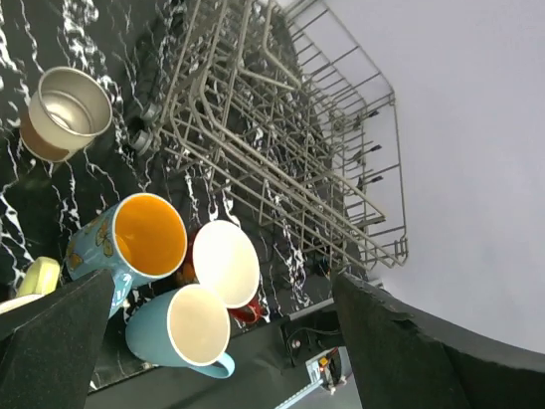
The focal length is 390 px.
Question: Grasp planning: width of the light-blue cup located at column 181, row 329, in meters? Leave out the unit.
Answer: 0.109

